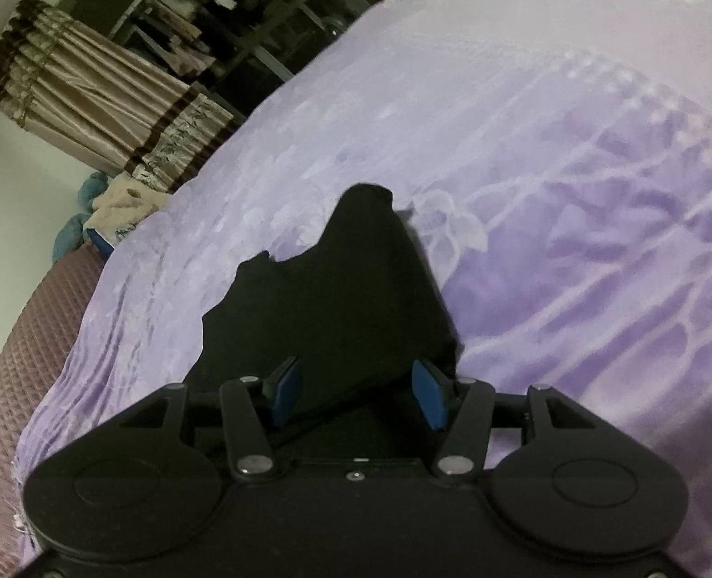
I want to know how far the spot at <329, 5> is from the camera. Somewhere near 1.938 m.
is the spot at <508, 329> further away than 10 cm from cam Yes
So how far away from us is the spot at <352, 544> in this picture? It's 0.039 m away.
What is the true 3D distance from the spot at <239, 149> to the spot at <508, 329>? About 0.994 m apart.
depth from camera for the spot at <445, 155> Somewhere near 0.252 m.
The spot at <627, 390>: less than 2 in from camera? No
